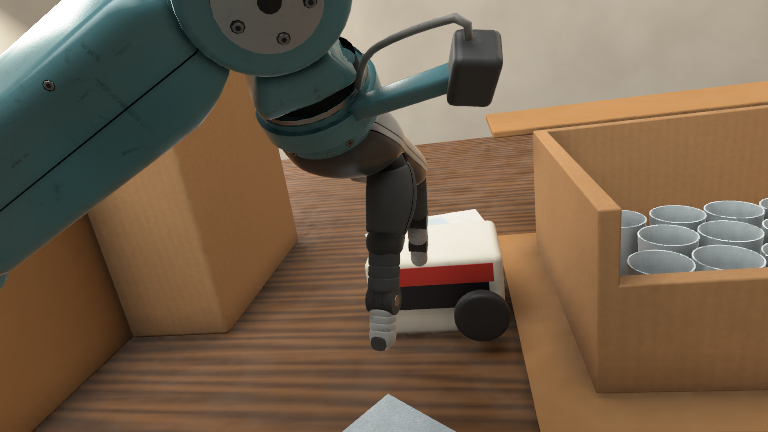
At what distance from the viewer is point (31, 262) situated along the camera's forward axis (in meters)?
0.464

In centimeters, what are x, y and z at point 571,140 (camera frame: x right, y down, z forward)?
(23.4, -9.4, 59.5)

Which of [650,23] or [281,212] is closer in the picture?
[281,212]

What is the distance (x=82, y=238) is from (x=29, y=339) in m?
0.118

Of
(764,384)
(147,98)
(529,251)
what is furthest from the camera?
(529,251)

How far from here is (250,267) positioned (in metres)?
0.636

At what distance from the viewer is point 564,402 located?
0.385 m

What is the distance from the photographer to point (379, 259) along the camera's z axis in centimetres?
27.9

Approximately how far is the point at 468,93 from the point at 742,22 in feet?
8.225

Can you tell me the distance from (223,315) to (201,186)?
0.502 ft

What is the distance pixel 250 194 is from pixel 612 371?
481 millimetres

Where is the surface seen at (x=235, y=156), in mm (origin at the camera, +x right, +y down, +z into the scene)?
(-193, -77, 620)

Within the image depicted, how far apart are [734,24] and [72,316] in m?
2.563

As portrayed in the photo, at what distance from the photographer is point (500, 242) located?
2.255 feet

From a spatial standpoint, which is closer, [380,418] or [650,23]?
[380,418]

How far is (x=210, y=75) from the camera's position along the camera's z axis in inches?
7.44

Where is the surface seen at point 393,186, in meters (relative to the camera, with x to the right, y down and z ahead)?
(0.005, -0.017, 0.274)

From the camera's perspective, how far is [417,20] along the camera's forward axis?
7.234ft

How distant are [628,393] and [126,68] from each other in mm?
409

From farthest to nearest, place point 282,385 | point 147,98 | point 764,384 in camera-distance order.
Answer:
point 282,385
point 764,384
point 147,98

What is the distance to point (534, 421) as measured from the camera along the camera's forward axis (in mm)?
380

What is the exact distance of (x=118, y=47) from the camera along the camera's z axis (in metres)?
0.170

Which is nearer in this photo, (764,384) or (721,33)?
(764,384)
